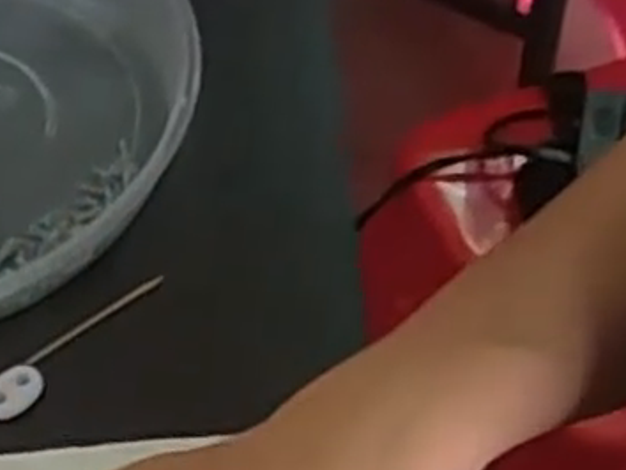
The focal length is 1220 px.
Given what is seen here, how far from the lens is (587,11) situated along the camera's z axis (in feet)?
4.331

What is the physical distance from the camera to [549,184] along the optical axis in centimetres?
84.0

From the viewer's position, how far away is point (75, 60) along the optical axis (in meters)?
0.538

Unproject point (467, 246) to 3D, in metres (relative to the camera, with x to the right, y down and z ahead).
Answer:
(0.109, 0.008, 0.871)

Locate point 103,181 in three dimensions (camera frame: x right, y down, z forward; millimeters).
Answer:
(-83, -22, 481)

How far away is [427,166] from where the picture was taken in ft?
2.796

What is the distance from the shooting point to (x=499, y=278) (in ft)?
1.353

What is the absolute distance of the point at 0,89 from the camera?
1.711ft

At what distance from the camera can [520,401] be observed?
1.181 ft

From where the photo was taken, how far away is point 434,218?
860mm

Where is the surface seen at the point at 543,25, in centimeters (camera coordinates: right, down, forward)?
(24.8, -22.6, 134.3)

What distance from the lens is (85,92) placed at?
0.521m
